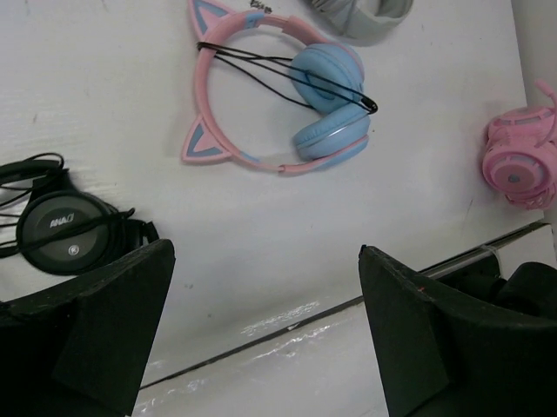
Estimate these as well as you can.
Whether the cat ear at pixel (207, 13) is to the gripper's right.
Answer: No.
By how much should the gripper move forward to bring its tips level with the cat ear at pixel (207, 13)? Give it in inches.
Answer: About 11.9 in, forward only.
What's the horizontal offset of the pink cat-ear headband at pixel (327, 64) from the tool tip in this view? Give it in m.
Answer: Estimate: 0.056 m right.
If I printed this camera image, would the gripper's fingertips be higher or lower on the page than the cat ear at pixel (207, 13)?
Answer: In the camera image, the gripper's fingertips appear lower than the cat ear at pixel (207, 13).
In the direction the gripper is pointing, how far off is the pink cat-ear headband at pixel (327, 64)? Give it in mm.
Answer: Estimated 273 mm.
